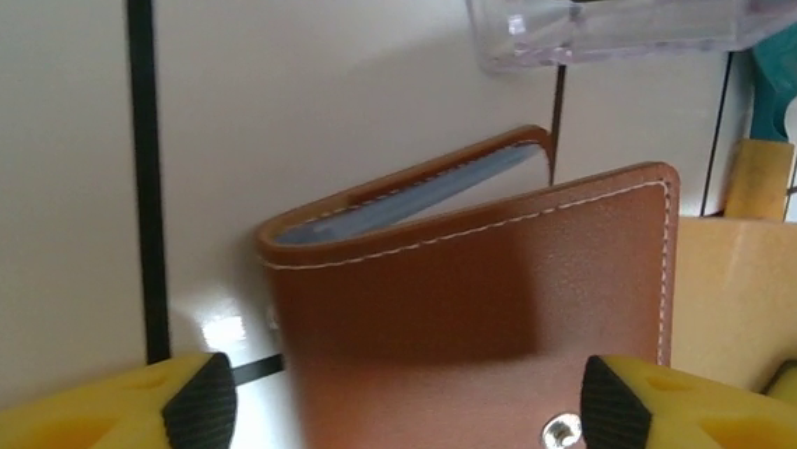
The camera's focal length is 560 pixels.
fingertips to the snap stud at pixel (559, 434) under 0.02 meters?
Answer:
No.
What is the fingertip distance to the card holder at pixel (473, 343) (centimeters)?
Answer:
Around 1.3 centimeters, I'd say.
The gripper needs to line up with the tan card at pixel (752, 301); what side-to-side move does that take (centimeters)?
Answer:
From here, 6.5 centimeters to the right.
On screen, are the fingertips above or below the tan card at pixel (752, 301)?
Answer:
The fingertips appear below the tan card at pixel (752, 301) in the 2D image.
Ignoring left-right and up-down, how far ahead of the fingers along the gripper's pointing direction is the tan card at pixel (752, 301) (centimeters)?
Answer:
Around 1.4 centimeters to go.
